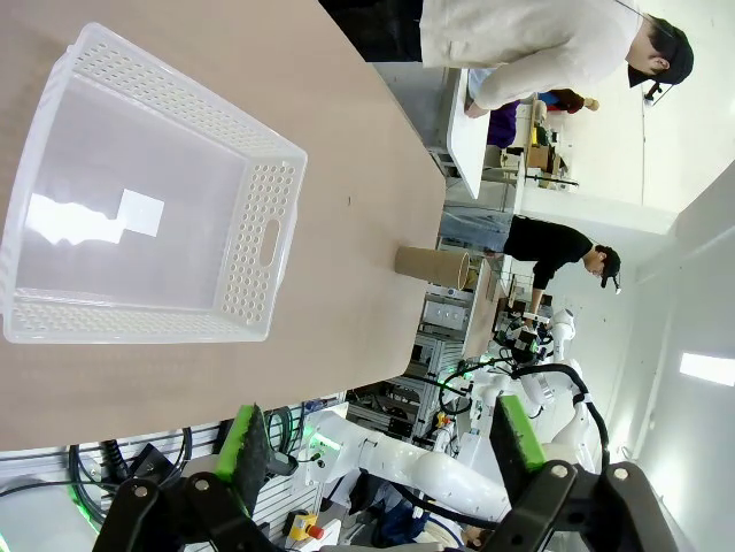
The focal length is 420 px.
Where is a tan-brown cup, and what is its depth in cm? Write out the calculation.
Location: (438, 267)
Endpoints: (428, 280), (434, 250)
Size in pixels = √((434 - 428)² + (280 - 250)²) = 31 px
Real size ≈ 7.0 cm
Depth = focal length × real size / size in pixels = 420 × 7.0 / 31 = 94.8 cm
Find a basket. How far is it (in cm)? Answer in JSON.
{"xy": [152, 221], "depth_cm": 36.2}
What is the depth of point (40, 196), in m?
0.251
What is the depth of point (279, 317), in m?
0.587
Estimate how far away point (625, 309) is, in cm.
376.9
